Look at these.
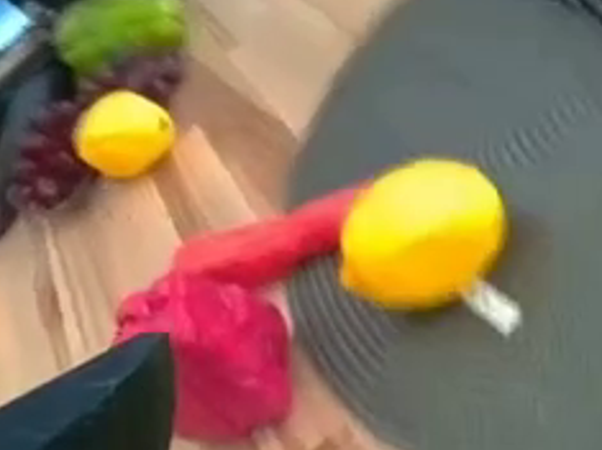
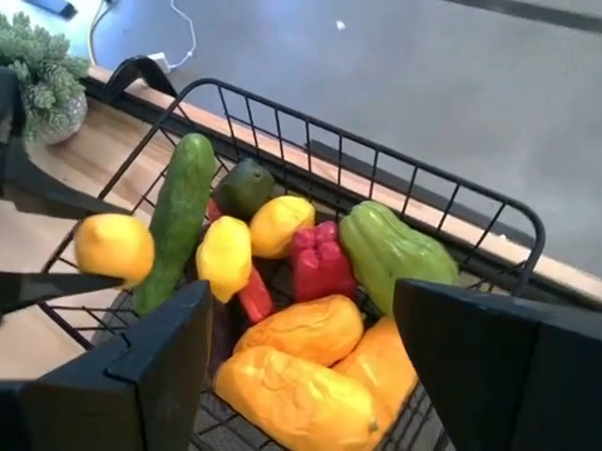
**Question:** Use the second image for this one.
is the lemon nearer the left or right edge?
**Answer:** left

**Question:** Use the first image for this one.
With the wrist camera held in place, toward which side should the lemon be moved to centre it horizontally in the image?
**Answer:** left

